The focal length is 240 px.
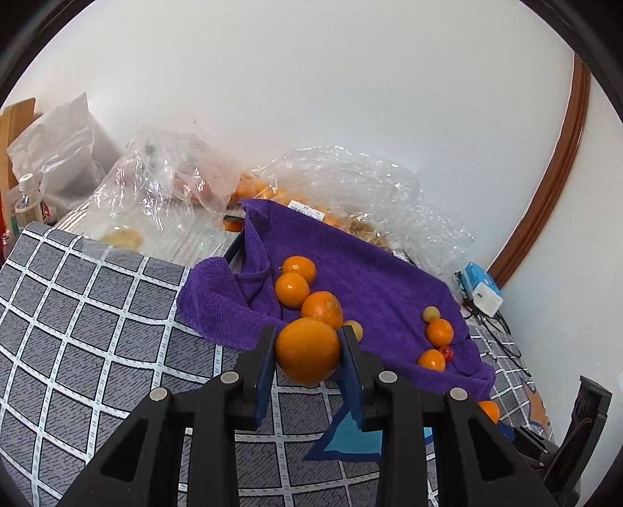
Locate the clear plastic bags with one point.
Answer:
(351, 187)

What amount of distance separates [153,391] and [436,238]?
49.7cm

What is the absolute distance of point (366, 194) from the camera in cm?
40.4

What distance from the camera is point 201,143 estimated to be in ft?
0.922

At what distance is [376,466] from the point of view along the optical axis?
5.20 inches

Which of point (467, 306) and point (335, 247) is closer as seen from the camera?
point (335, 247)

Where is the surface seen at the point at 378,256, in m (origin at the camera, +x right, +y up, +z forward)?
(0.106, 0.021, 0.348)

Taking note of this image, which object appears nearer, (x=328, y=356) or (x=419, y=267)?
(x=328, y=356)

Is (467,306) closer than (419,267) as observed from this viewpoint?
No

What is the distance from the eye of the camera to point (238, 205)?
0.350m

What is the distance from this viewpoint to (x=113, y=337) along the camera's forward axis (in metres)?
0.126

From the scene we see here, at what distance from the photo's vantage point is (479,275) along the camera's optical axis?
1.557 feet

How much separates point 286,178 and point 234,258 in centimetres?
18.9

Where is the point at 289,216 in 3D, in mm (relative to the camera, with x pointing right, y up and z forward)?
(-25, 72, 319)

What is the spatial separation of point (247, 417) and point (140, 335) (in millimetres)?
130

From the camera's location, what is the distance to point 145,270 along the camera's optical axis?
0.582 ft

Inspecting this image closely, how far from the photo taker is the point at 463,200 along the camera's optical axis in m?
0.466

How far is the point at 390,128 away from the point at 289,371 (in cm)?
44.5

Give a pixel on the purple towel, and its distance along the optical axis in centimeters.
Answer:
(374,281), 32.8 centimeters
